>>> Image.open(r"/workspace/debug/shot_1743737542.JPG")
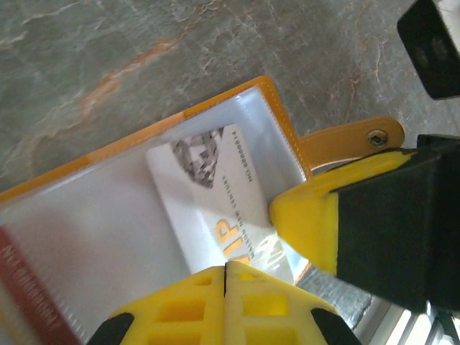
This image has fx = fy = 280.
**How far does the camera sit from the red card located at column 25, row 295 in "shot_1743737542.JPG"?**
8.5cm

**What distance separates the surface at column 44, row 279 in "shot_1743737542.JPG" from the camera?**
8.8cm

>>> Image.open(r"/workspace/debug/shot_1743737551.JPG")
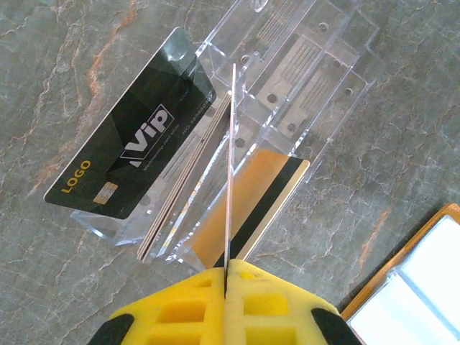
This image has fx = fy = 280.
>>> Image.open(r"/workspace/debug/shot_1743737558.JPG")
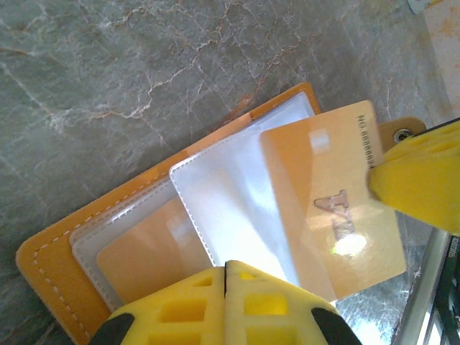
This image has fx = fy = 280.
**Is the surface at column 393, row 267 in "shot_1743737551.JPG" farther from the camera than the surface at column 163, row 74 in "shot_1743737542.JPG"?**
yes

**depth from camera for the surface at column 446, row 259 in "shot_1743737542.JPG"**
10.1cm

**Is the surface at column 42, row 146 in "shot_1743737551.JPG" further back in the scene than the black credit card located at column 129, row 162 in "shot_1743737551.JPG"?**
yes

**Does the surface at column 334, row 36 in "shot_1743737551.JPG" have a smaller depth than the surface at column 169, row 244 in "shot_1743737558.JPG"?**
no

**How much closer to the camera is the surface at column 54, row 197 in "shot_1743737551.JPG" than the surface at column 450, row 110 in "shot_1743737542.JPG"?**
25.4cm

